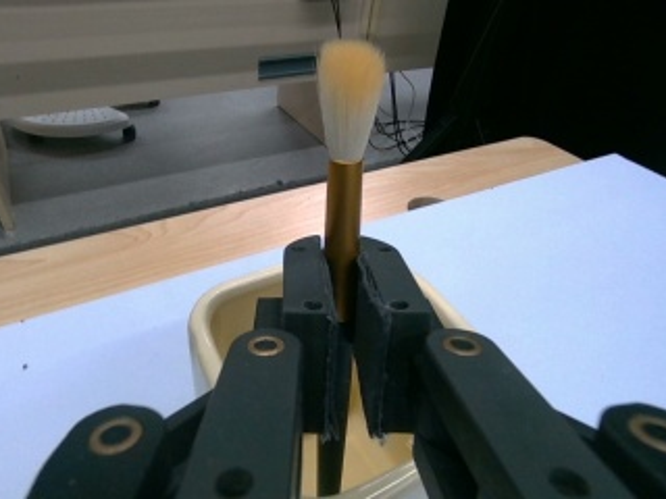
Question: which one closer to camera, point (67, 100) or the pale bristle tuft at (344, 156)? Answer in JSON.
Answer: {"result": "pale bristle tuft at (344, 156)"}

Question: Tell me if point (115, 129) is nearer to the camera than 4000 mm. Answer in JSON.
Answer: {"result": true}

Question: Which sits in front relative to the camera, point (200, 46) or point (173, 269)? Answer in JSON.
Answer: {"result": "point (173, 269)"}

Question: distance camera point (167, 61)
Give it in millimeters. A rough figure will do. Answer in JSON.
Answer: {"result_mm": 1196}

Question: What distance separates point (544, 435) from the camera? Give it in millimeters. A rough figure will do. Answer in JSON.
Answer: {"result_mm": 55}

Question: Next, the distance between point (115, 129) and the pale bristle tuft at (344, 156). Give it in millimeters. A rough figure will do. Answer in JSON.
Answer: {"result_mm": 1745}

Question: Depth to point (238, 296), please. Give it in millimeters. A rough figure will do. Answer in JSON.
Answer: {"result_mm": 153}

